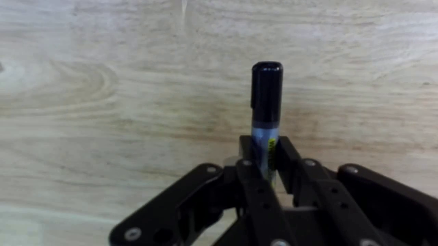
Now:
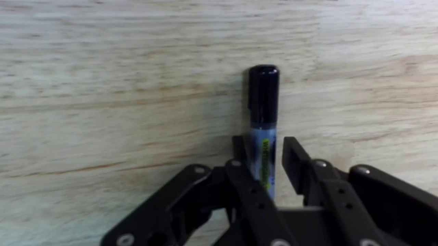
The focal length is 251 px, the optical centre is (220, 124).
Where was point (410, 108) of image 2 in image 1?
out of view
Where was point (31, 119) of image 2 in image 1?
[219, 146]
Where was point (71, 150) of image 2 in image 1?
hidden
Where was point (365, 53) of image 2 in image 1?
out of view
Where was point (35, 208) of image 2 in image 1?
hidden
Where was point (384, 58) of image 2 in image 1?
out of view
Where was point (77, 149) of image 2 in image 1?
hidden
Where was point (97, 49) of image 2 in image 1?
hidden
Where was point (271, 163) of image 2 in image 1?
moved
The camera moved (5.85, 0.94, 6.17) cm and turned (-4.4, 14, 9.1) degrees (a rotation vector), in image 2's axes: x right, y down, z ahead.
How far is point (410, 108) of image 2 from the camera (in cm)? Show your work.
Same point in image 1: out of view, so can't triangulate
Depth ≈ 19.9 cm
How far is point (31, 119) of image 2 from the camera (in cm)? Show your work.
Same point in image 1: (219, 146)
Lens distortion: small
Corrected for the turn = (219, 146) rotated by (4.4, -14, -9.1) degrees = (159, 132)
Shift in x = 159 - 31 = 128 px
Pixels from centre = 159 - 220 = -61 px
Depth = (focal length · move right - pixels from centre · move ahead) / shift = (251 · 5.85 - (-61) · 6.17) / 128 = (1468.35 - (-376.37)) / 128 = 1844.72 / 128 = 14.4 cm
